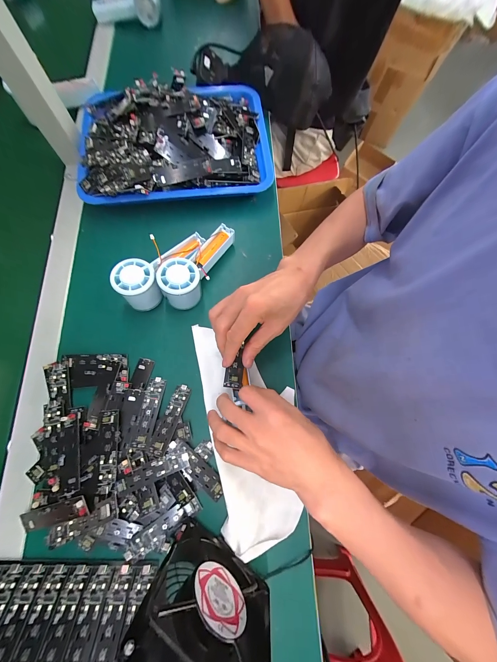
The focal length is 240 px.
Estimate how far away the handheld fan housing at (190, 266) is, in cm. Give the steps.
Edge pixels: (224, 224), (174, 308)
True span: about 14.9 cm
Apparent span = sqrt((224 - 174)^2 + (308 - 224)^2) = 98 px
Depth = focal length * true span / apparent span = 240 * 14.9 / 98 = 36.5 cm
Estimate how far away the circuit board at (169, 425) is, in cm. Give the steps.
Edge pixels: (186, 385), (151, 457)
True span: about 10.7 cm
Apparent span = sqrt((186 - 151)^2 + (457 - 385)^2) = 80 px
Depth = focal length * true span / apparent span = 240 * 10.7 / 80 = 32.1 cm
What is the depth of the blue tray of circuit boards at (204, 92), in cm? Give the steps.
Edge pixels: (77, 150), (269, 139)
True span: about 33.7 cm
Apparent span = sqrt((269 - 77)^2 + (150 - 139)^2) = 192 px
Depth = focal length * true span / apparent span = 240 * 33.7 / 192 = 42.1 cm
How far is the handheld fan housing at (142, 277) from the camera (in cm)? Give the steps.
Edge pixels: (196, 233), (139, 311)
True span: about 14.7 cm
Apparent span = sqrt((196 - 139)^2 + (311 - 233)^2) = 97 px
Depth = focal length * true span / apparent span = 240 * 14.7 / 97 = 36.4 cm
